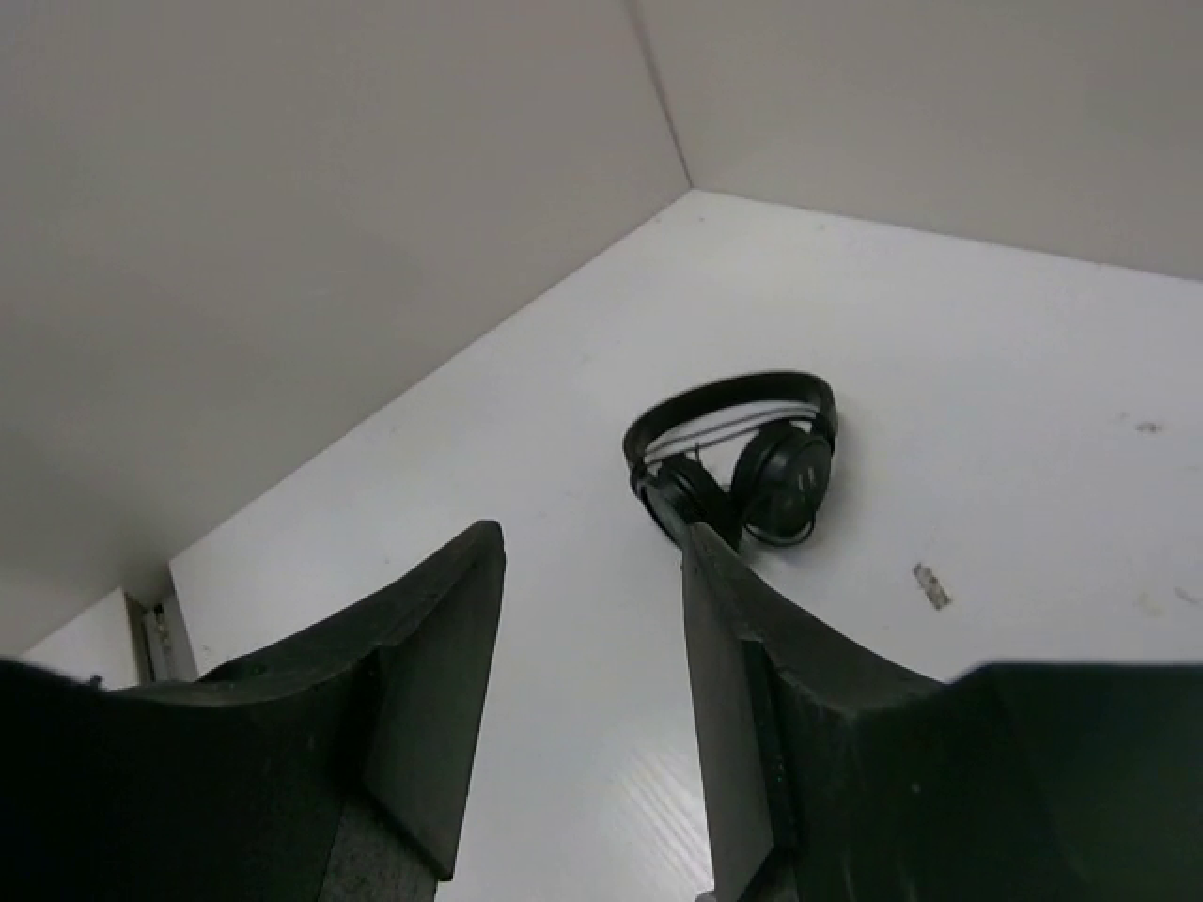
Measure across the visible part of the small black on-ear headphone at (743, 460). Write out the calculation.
Actual span ~ 12.9 cm
Edges: (629, 465), (832, 457)
Apparent span = sqrt((832 - 629)**2 + (465 - 457)**2) = 203 px
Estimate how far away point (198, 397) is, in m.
0.661
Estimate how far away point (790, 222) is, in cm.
74.9
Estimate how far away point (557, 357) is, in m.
0.715
